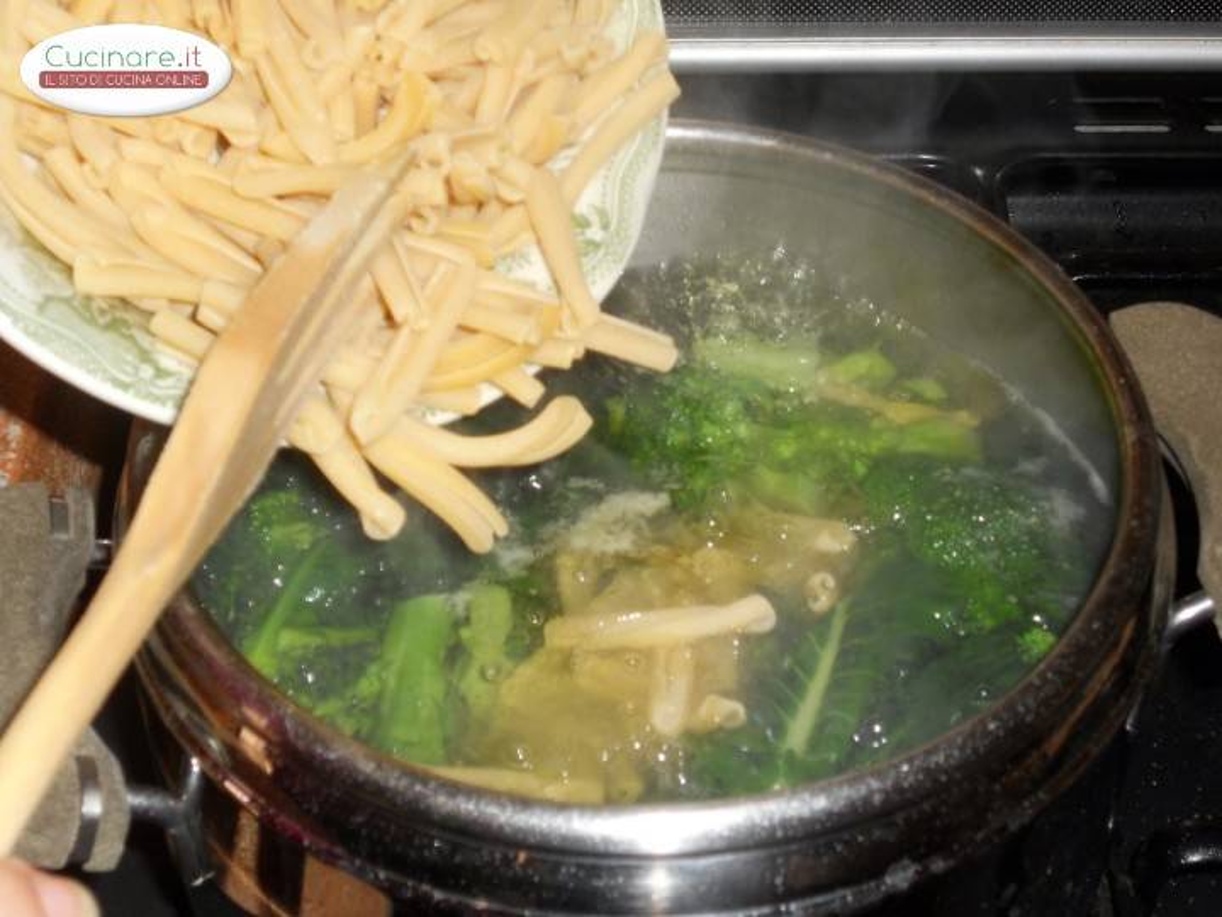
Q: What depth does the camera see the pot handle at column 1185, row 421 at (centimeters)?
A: 57.8 cm.
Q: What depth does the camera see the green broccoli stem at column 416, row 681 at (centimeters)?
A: 55.2 cm.
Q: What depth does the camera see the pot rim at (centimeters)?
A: 46.7 cm.
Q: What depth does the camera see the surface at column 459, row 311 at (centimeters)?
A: 51.5 cm.
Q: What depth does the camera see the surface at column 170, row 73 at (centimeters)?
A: 53.2 cm.
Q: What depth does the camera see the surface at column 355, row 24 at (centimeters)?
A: 55.0 cm.
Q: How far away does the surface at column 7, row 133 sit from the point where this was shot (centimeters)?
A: 52.6 cm.
